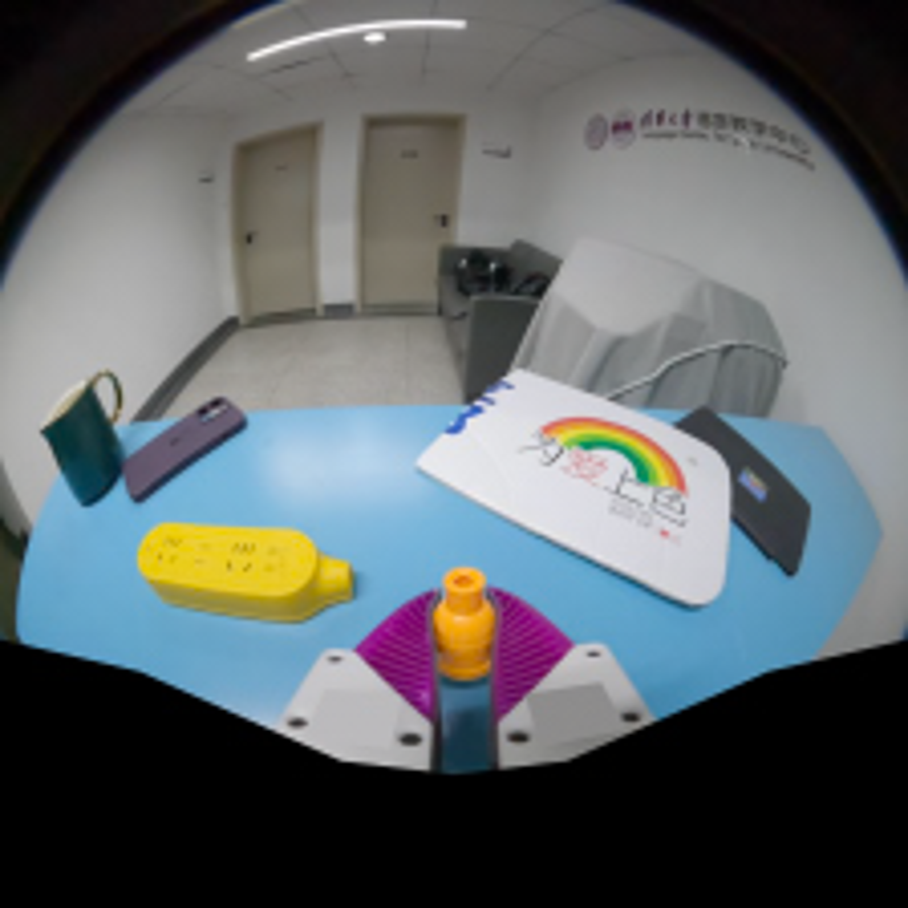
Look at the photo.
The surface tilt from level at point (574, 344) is 85 deg.
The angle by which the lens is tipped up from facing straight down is 50 deg.
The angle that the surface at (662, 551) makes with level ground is 4 deg.
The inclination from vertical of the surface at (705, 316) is 26 deg.
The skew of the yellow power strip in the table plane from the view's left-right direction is 6 deg.
